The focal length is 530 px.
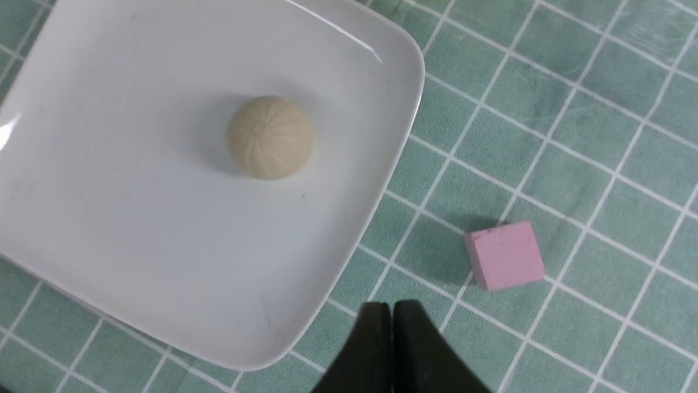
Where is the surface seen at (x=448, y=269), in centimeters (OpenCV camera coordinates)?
(6.3, 4.6, 33.1)

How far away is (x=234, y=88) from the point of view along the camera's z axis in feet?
1.150

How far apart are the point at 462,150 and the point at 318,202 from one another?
0.098 m

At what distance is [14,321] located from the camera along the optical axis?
13.88 inches

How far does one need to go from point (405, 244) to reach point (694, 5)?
240 millimetres

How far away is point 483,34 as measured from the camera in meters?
0.346

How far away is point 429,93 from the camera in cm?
34.3

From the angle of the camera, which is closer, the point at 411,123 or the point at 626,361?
the point at 626,361

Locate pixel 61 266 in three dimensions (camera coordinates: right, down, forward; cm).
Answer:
(-18.8, 4.6, 34.9)

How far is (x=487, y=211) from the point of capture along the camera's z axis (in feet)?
1.095

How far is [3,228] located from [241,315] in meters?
0.170

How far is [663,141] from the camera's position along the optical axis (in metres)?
0.331

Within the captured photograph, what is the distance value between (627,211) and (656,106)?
0.070 meters

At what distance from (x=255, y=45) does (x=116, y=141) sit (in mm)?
113

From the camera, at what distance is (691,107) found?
13.07 inches

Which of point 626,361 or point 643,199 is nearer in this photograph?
point 626,361

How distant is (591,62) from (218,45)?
9.53 inches

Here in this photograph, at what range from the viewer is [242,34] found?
0.352m

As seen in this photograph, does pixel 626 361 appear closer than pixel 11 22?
Yes

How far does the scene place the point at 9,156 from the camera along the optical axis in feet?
1.174

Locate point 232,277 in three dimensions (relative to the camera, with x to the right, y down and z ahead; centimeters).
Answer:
(-7.5, 5.2, 34.0)
